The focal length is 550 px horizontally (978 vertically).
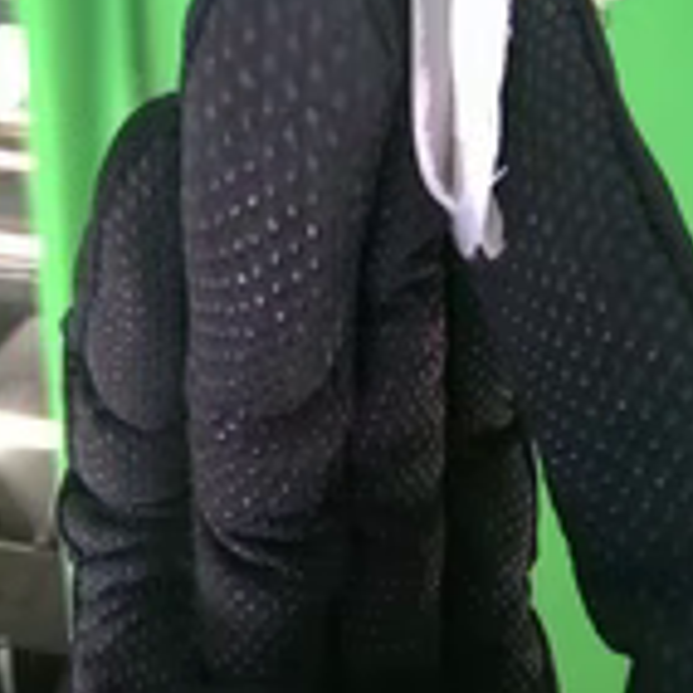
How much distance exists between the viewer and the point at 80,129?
1167 mm

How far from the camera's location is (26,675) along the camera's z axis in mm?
2528

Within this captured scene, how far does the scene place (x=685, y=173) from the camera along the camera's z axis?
113.5 centimetres

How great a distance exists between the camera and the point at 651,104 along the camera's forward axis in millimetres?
1100

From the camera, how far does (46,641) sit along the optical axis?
8.347ft

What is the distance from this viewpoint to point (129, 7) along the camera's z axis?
113.0 centimetres

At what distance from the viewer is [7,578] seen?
283.2cm
